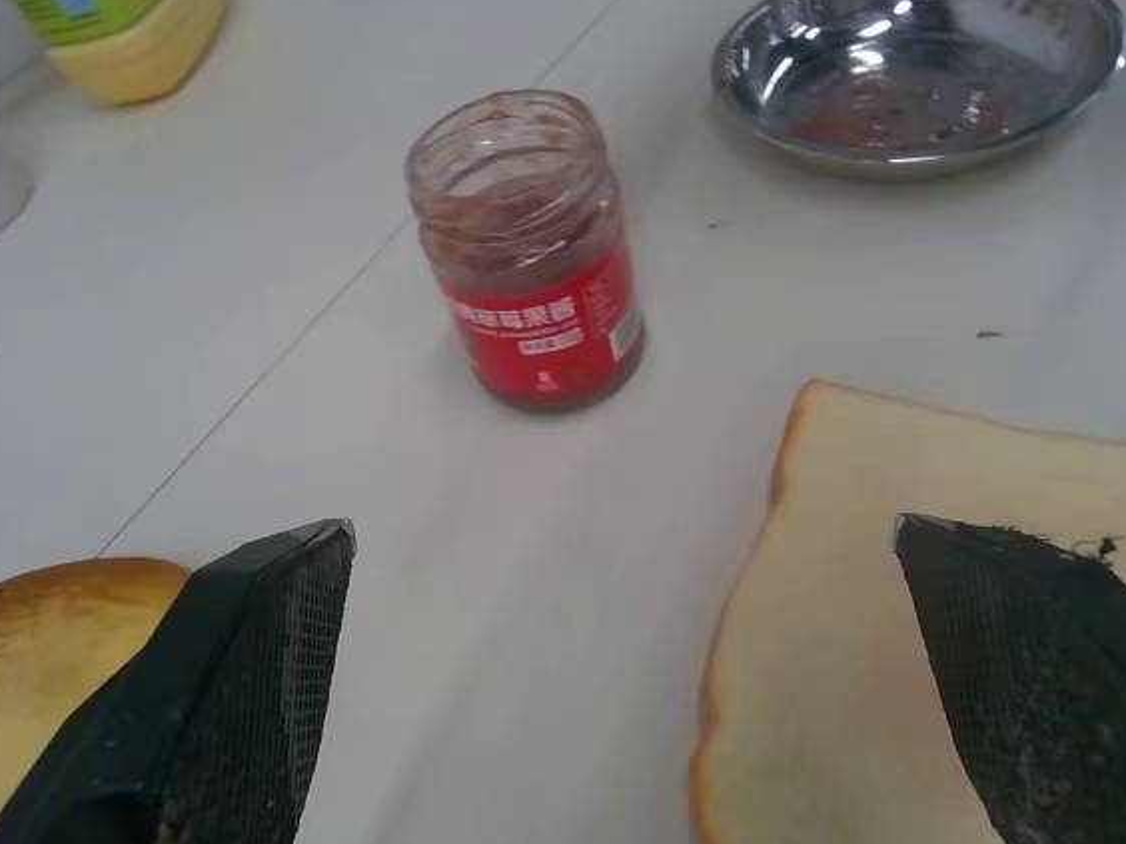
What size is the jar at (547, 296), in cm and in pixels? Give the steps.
Physical size ≈ 9.0 cm
Opposite edges: (482, 99), (584, 406)
Apparent size = √((584 − 482)² + (406 − 99)²) = 324 px
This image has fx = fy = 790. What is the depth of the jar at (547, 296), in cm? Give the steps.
Depth = focal length × physical size ÷ apparent size = 790 × 9.0 ÷ 324 = 21.9 cm
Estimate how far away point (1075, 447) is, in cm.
19.2
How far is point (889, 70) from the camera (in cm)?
30.9
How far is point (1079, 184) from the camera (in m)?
0.261
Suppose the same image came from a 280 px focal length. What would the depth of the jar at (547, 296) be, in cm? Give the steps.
Depth = focal length × physical size ÷ apparent size = 280 × 9.0 ÷ 324 = 7.8 cm
